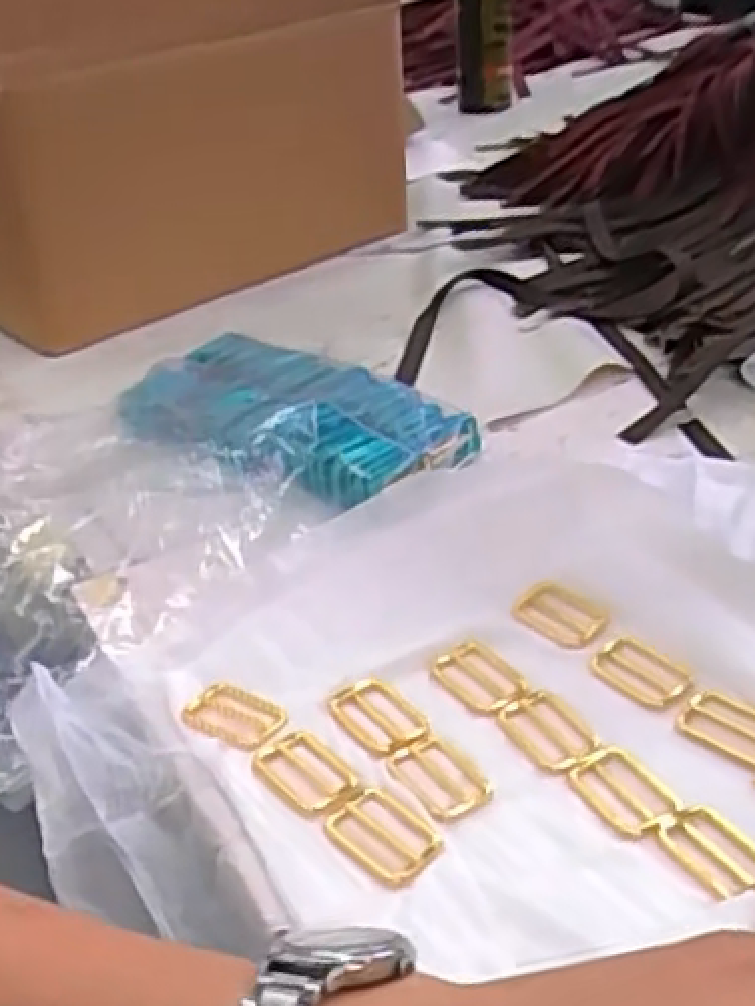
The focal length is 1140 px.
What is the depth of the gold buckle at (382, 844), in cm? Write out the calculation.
Edge pixels: (343, 802), (424, 870)
Actual span ≈ 4.2 cm
Span in the image = sqrt((424 - 343)^2 + (870 - 802)^2) = 106 px
Depth = focal length * actual span / span in the image = 1140 * 4.2 / 106 = 45.2 cm
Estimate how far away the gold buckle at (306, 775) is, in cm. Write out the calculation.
Edge pixels: (270, 740), (338, 808)
Actual span ≈ 4.2 cm
Span in the image = sqrt((338 - 270)^2 + (808 - 740)^2) = 96 px
Depth = focal length * actual span / span in the image = 1140 * 4.2 / 96 = 49.9 cm
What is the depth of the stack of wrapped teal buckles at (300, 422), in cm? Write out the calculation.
Edge pixels: (121, 397), (480, 446)
Actual span ≈ 22.3 cm
Span in the image = sqrt((480 - 121)^2 + (446 - 397)^2) = 362 px
Depth = focal length * actual span / span in the image = 1140 * 22.3 / 362 = 70.2 cm
